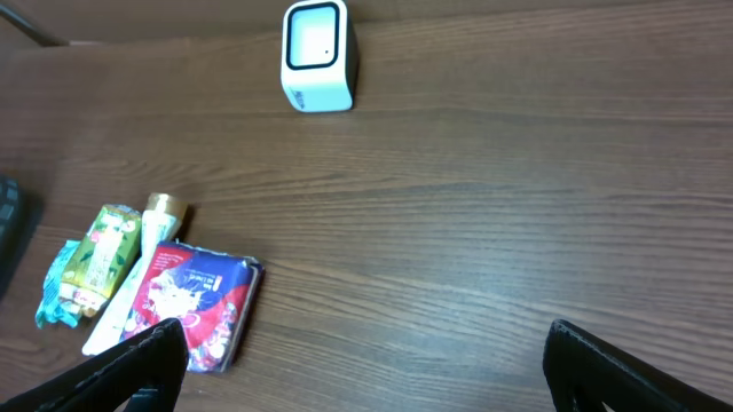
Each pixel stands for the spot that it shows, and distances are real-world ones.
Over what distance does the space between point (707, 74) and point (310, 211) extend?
46.4 cm

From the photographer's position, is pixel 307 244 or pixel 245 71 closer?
pixel 307 244

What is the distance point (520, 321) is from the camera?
35.9cm

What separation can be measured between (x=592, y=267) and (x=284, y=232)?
33.9 centimetres

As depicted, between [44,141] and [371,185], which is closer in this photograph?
[371,185]

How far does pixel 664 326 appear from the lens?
1.070ft

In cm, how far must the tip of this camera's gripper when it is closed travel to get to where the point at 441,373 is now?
30.6

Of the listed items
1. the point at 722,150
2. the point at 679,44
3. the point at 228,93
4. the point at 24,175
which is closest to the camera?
the point at 722,150

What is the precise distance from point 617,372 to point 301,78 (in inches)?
18.23

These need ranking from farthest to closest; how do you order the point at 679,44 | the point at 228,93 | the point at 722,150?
the point at 228,93, the point at 679,44, the point at 722,150

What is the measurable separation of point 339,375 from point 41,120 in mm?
742

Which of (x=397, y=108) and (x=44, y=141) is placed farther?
(x=44, y=141)

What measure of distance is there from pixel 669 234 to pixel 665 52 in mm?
217

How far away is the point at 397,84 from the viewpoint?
1.646 ft

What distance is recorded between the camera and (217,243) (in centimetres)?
48.7

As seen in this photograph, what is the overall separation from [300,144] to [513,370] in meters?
0.366

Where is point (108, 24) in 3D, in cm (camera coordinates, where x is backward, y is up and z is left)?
(-71.2, 34.7, 49.3)

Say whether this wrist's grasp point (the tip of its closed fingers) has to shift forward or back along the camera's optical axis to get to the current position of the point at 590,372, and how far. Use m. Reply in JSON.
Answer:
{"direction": "back", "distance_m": 0.019}

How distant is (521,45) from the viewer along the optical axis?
1.545 ft

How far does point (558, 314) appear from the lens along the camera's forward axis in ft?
1.155

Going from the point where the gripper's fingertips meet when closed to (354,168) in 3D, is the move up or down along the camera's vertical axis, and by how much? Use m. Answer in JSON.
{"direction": "up", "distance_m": 0.079}

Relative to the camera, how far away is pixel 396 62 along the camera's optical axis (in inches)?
20.29

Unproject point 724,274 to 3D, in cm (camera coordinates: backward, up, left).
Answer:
(-32.9, -6.3, -32.2)

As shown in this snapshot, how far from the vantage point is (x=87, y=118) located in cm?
66.2

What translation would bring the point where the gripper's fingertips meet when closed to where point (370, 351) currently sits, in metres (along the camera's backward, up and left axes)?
(-0.291, -0.119, -0.008)

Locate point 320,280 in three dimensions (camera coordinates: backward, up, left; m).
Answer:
(-0.430, -0.089, 0.050)

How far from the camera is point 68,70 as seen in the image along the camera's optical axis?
0.735 m
